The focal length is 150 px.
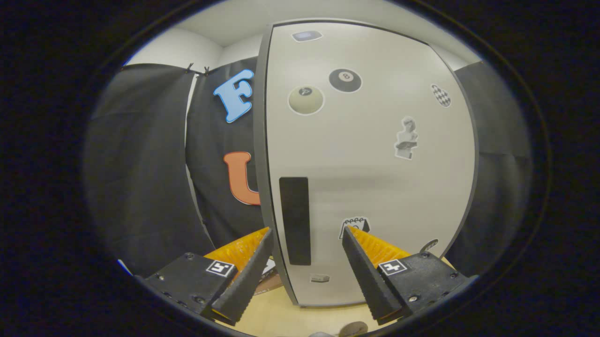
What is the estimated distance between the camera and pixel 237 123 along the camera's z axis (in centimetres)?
72.0

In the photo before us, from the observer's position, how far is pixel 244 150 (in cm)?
72.8

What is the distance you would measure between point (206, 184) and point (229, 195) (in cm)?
17.1

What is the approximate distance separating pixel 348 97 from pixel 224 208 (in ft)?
2.76

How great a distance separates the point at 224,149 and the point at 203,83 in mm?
609

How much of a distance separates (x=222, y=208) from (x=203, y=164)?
30.7cm

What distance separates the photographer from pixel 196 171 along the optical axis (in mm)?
717

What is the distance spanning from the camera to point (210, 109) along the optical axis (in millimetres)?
697

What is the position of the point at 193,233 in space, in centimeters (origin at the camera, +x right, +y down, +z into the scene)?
(-67.3, 44.1, 64.3)

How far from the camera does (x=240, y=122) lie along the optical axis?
720 mm

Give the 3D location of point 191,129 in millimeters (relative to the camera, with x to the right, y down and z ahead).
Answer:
(-689, -287, 689)

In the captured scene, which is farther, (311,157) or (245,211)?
(245,211)

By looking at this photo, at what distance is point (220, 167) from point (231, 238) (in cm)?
50.8

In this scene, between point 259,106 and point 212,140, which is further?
point 212,140

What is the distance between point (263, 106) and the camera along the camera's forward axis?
0.20 meters

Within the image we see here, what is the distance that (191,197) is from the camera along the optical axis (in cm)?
68.8

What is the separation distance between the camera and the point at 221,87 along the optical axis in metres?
0.68

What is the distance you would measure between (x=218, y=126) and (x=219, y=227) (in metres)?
0.70

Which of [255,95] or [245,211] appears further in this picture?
[245,211]

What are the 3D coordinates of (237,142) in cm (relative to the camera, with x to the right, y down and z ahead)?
(-35.1, -17.1, 72.6)

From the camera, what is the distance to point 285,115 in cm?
19.8
